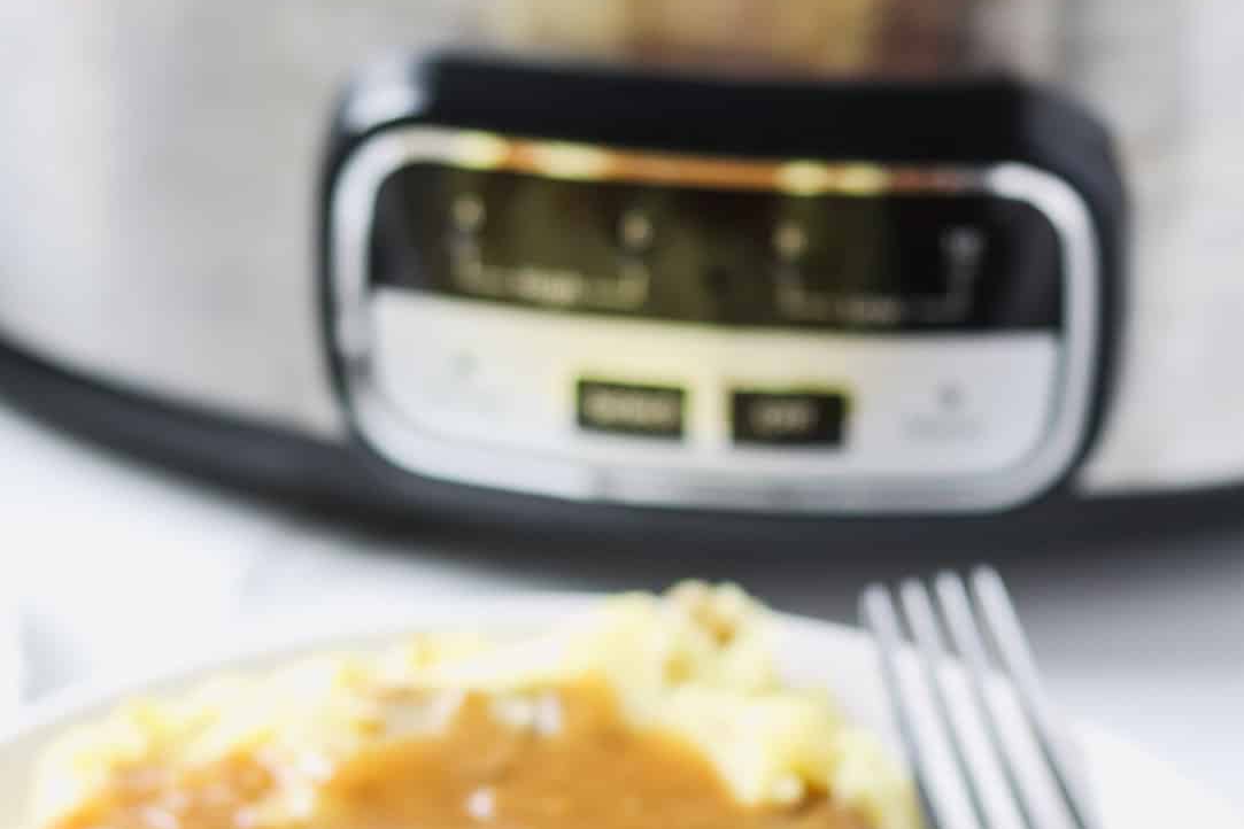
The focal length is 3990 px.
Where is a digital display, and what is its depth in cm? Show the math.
Location: (718, 254)
Endpoints: (377, 230), (1059, 273)
Apparent size = √((1059 − 377)² + (273 − 230)²) = 683 px
Actual size ≈ 11.5 cm
Depth = focal length × actual size / apparent size = 3990 × 11.5 / 683 = 67.2 cm
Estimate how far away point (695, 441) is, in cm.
68.5
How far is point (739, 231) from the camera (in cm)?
66.3
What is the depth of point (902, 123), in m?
0.653
